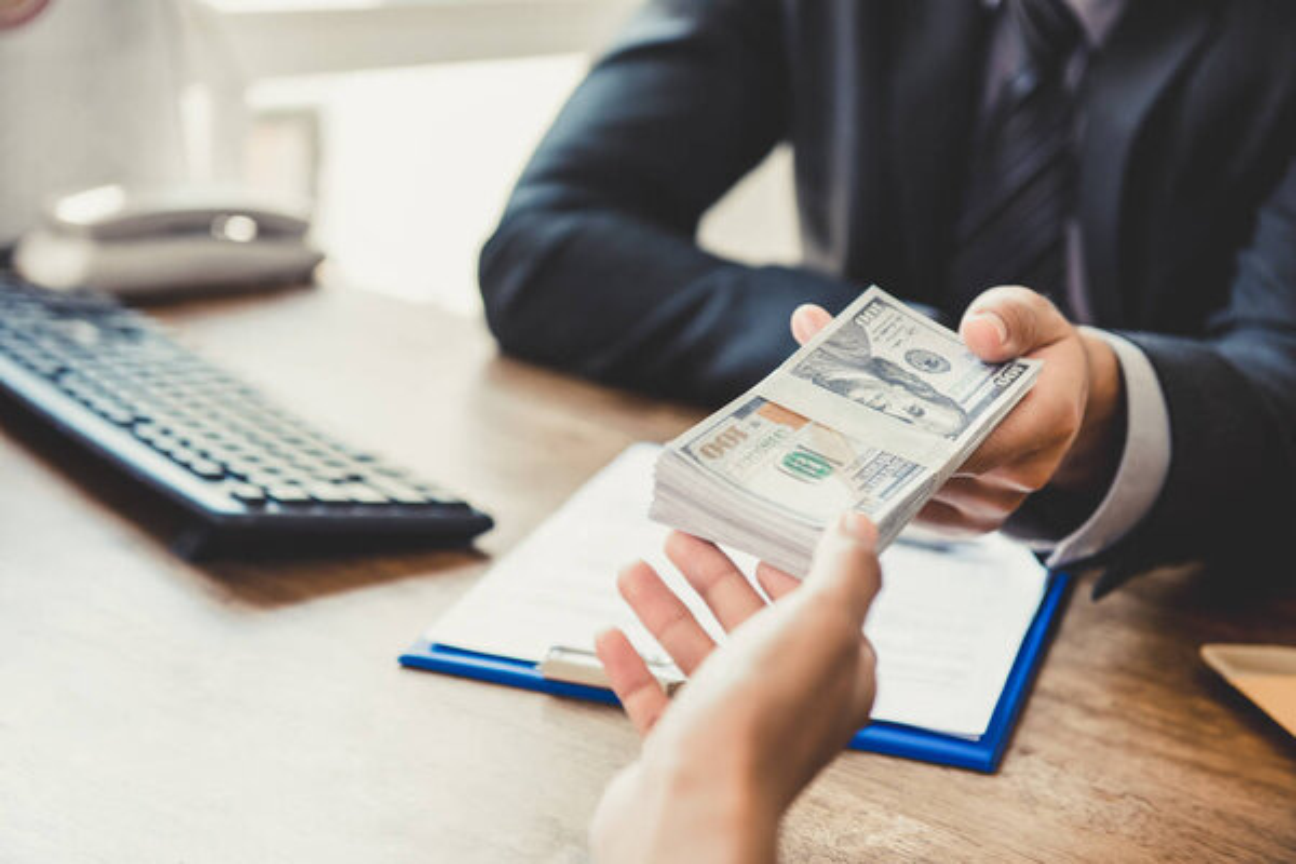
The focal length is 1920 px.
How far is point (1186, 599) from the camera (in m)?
0.787
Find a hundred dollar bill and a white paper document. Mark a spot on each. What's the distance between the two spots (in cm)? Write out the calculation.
Hundred dollar bill: at (839, 435), depth ≈ 69.6 cm
White paper document: at (908, 623), depth ≈ 72.7 cm
Gap across the image ≈ 7.7 cm
Depth gap = 72.7 - 69.6 = 3.1 cm
Straight-line distance = √(gap across the image² + depth gap²) = √(7.7² + 3.1²) = 8.3 cm
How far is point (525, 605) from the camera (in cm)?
72.0
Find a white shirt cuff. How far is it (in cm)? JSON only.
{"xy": [1132, 461], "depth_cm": 78.1}
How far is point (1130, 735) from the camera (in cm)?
68.1
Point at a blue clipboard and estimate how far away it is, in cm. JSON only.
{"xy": [860, 741], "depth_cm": 66.0}
